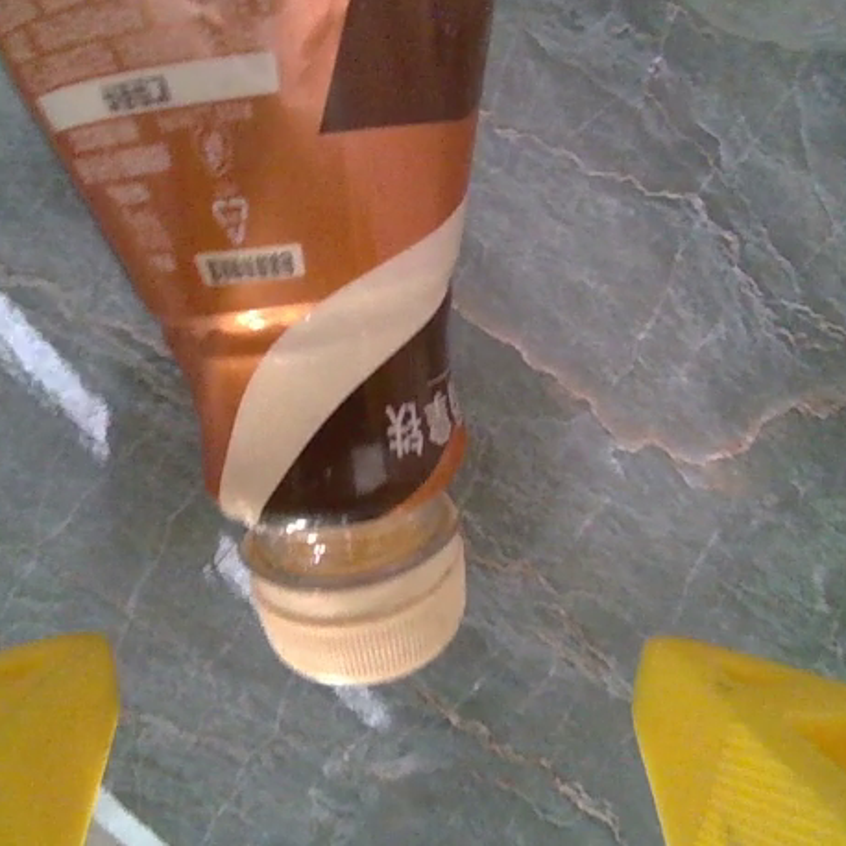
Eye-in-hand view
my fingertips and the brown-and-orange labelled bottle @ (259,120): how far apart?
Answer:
67 millimetres, roughly.
